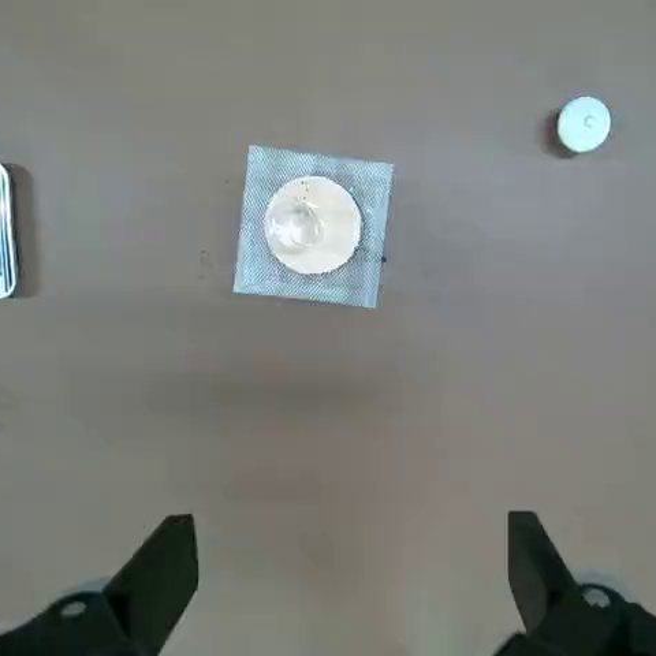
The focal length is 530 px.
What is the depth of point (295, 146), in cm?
56.9
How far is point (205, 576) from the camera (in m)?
0.653
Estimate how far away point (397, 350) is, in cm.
60.3
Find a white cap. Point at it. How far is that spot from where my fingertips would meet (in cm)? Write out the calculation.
Where the fingertips would meet: pixel (356, 515), depth ≈ 15.6 cm
White cap: pixel (585, 119), depth ≈ 52.1 cm
Forward = object depth − fingertip depth = 52.1 − 15.6 = 36.5 cm
Right of the fingertips ≈ 20.6 cm
Down from the fingertips ≈ -26.3 cm
Total distance = √(forward² + right² + down²) = √(36.5² + 20.6² + (-26.3)²) = 49.5 cm
